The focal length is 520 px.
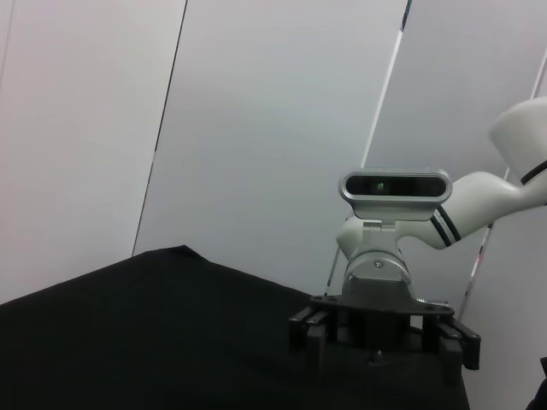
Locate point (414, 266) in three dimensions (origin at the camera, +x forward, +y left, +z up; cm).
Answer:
(153.2, -42.8, -17.3)

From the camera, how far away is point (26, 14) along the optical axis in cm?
61.4

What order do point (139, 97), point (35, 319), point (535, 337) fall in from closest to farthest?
point (35, 319) < point (139, 97) < point (535, 337)

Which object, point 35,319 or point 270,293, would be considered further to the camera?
point 270,293

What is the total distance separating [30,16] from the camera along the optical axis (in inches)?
24.49

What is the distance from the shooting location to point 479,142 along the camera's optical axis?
1429 mm

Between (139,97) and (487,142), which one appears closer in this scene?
(139,97)

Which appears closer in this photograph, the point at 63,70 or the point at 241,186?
the point at 63,70

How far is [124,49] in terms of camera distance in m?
0.82

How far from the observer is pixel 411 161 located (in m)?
1.47

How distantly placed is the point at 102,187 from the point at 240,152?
255 millimetres

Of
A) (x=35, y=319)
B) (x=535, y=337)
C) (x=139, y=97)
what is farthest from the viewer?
(x=535, y=337)

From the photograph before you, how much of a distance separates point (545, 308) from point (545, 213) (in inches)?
9.83

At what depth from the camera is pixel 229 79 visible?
95.7 centimetres

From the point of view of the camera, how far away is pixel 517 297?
141.4 centimetres

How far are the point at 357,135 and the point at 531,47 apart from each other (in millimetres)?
752

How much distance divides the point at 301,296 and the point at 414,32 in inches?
35.51

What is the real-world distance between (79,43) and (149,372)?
44.9 centimetres

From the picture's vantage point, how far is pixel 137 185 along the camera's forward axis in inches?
38.34

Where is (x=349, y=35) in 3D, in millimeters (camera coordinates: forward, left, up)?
(923, -143, 305)

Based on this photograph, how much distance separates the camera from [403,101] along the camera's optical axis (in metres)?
1.47

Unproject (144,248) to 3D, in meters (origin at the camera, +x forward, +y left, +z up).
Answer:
(1.020, 0.241, -0.080)

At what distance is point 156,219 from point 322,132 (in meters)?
0.36
